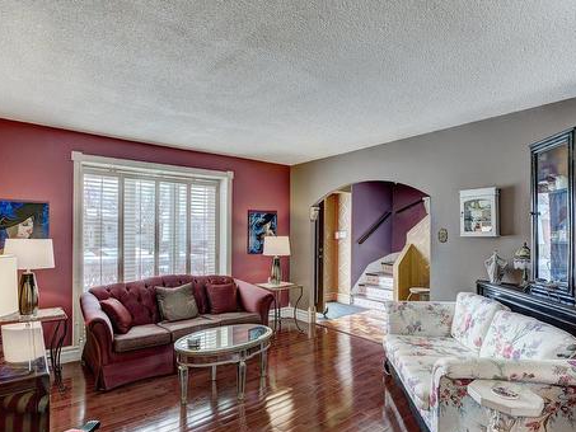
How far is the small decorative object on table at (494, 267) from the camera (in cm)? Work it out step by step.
Edges: (496, 251), (496, 284)
Actual span ≈ 30.9 cm
Span in the image = 284 - 251 = 33 px
Focal length ≈ 350 px
Depth = focal length * actual span / span in the image = 350 * 30.9 / 33 = 327.7 cm
